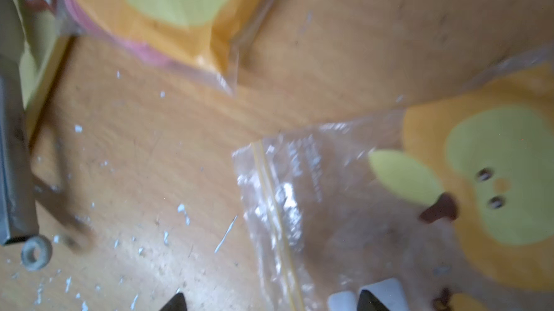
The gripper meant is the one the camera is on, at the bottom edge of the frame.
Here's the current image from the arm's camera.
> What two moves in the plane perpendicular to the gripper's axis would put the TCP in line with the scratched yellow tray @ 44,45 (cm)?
left 20.4cm, up 10.8cm
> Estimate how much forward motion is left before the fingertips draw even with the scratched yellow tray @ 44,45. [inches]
6.2in
